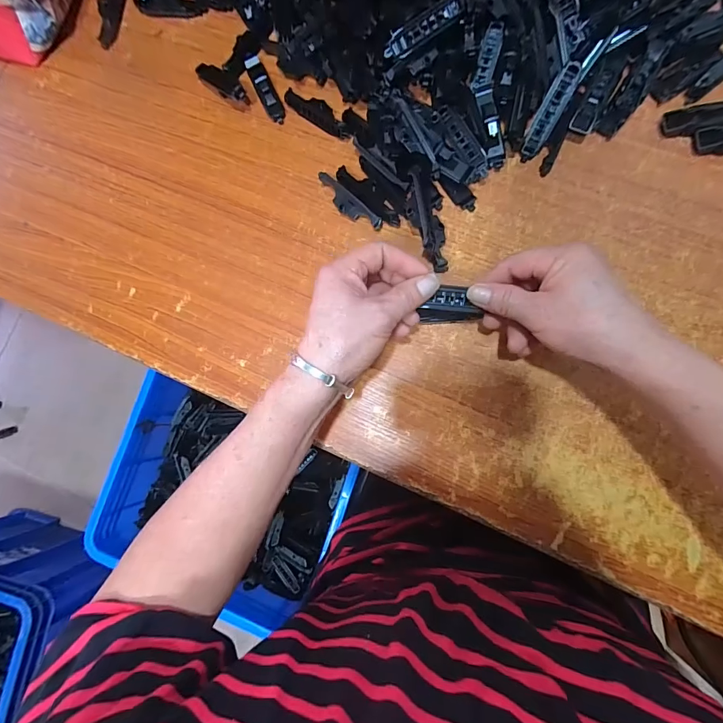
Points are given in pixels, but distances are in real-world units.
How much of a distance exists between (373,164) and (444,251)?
0.109 m

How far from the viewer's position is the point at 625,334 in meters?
0.233

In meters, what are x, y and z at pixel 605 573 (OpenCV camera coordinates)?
(0.204, 0.177, 0.320)

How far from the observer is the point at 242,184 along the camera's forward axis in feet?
1.331

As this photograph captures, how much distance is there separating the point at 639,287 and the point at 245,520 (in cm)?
38.6

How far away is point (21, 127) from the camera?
437mm

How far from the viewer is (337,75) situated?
387mm

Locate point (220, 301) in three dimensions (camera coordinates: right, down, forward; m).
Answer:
(-0.145, -0.061, 0.392)

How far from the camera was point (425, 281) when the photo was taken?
29.4cm

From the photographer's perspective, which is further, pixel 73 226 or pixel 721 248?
pixel 73 226

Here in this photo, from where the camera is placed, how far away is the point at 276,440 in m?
0.265

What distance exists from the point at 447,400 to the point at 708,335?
23.1cm

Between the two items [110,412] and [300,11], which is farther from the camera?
[110,412]

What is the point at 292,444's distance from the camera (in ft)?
0.896

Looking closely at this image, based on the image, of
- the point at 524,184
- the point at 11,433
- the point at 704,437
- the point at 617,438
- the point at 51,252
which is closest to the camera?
the point at 704,437

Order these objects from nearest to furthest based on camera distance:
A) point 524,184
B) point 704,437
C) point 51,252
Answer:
point 704,437
point 524,184
point 51,252

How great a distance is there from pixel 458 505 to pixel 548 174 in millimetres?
323

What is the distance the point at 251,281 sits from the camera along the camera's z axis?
15.28 inches

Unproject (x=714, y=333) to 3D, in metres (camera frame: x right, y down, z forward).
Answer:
(0.307, -0.024, 0.333)

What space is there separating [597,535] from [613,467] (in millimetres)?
59

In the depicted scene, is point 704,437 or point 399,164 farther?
point 399,164

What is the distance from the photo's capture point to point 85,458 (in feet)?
3.588

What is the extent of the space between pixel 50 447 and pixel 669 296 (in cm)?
134.0
